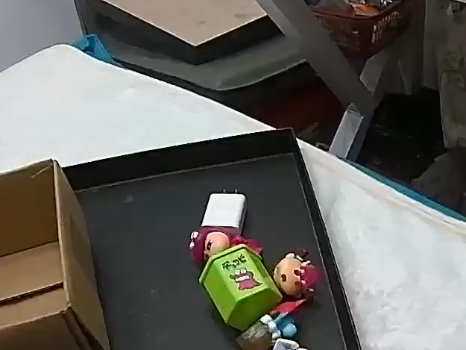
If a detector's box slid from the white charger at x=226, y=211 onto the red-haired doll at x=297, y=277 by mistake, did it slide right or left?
right
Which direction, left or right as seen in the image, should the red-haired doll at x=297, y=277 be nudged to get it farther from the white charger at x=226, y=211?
right
